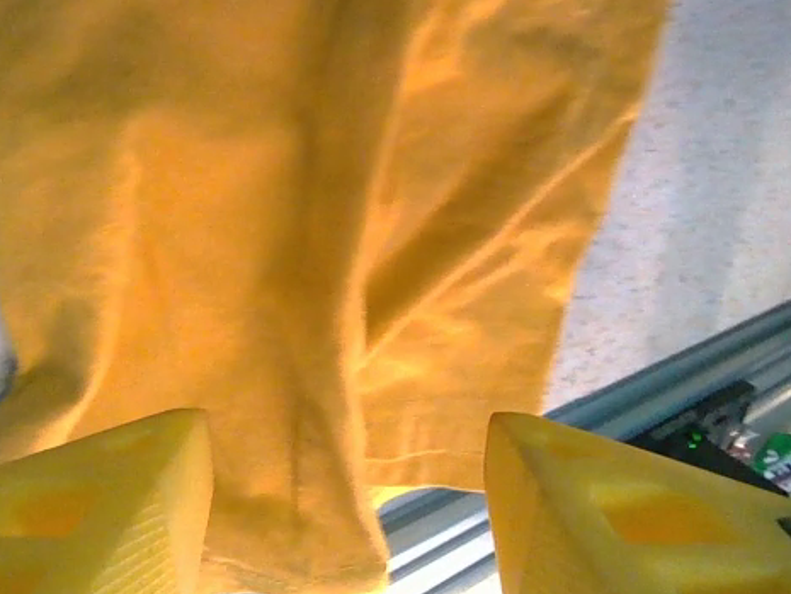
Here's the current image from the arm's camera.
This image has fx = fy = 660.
What lateral offset separates the cloth at column 307, row 137 from the gripper's fingertips in centimeters?
left: 1.1 cm
how far forward along the gripper's axis is the cloth at column 307, row 137 relative to the finger tips
[centimeters]
9.3 cm
To point my fingers straight at the cloth at column 307, row 137, up or down in my image?
up
